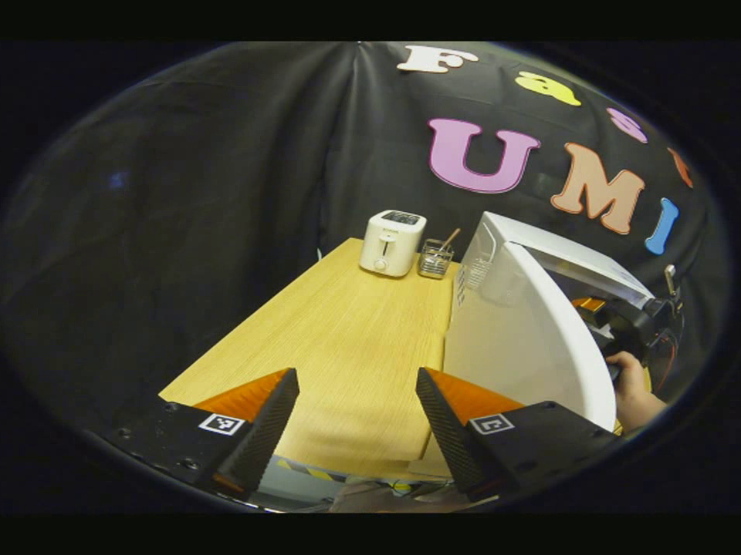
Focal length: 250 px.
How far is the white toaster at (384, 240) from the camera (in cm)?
56.5
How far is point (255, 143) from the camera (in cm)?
42.4
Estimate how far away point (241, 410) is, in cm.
8.4
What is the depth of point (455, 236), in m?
0.689
